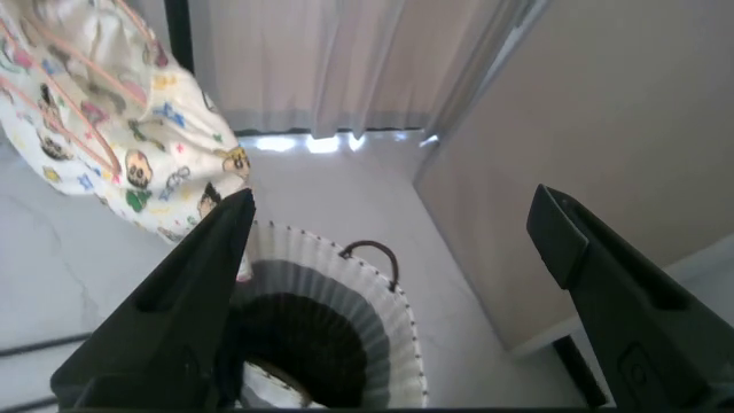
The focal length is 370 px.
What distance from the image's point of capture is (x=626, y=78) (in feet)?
2.906

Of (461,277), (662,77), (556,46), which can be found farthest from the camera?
(461,277)

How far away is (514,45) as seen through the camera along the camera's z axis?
3.809 feet

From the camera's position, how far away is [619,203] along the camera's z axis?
92.2 centimetres

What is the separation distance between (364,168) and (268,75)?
1.751 ft

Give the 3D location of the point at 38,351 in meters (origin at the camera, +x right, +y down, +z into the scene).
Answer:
(-0.818, 0.375, 0.924)

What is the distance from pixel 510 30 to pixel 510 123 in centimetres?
34.2

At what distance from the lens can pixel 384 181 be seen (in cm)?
159.3

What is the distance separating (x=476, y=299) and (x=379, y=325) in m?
0.603

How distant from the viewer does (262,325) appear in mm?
1009

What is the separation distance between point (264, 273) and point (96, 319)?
1.586 feet

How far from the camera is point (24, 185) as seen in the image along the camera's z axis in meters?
1.156

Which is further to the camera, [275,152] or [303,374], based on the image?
[275,152]

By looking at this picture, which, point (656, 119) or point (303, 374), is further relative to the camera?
point (303, 374)

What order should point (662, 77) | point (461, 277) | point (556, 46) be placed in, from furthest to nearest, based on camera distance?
point (461, 277)
point (556, 46)
point (662, 77)

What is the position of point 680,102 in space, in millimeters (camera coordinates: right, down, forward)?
(698, -221, 798)

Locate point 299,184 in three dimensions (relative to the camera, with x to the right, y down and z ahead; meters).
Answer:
(-0.246, -0.079, 1.465)

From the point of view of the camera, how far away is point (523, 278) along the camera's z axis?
3.898ft

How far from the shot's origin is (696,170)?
0.781 metres

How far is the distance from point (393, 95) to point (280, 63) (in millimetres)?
516

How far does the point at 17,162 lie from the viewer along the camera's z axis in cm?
118.9

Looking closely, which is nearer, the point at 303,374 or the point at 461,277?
the point at 303,374

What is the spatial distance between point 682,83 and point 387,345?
88.1cm
